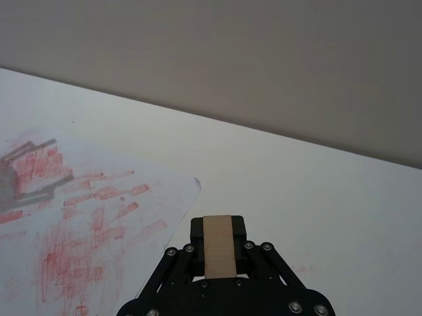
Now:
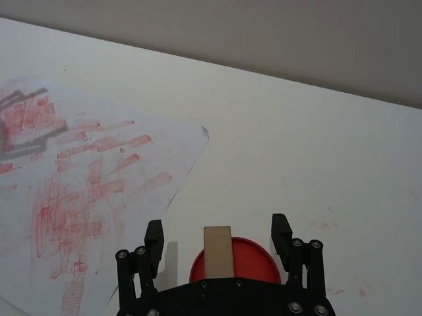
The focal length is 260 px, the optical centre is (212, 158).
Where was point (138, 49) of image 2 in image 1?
[138, 102]
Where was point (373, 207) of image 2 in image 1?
[345, 252]
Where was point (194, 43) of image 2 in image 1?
[188, 99]
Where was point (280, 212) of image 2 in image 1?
hidden
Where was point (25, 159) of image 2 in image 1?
[34, 207]
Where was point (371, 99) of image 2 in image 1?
[344, 151]
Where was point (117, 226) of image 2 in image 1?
[117, 271]
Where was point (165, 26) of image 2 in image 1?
[163, 85]
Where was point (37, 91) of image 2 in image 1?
[47, 142]
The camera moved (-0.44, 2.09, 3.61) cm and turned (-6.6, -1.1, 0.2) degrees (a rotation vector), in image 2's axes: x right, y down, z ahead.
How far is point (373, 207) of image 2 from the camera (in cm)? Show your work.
Match in image 1: (345, 252)
Lens distortion: small
Corrected for the turn = (345, 252) rotated by (6.6, 1.1, -0.2) degrees = (347, 220)
Parallax in x = 347 - 373 = -26 px
Pixels from centre = 347 - 212 = 135 px
Depth = (focal length * move right - pixels from centre * move ahead) / parallax = (260 * (-0.44) - 135 * 3.61) / (-26) = (-114.4 - 487.35) / (-26) = -601.75 / (-26) = 23.1 cm
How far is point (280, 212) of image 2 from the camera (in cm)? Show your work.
Match in image 1: hidden, so can't triangulate
Estimated depth: about 23.0 cm
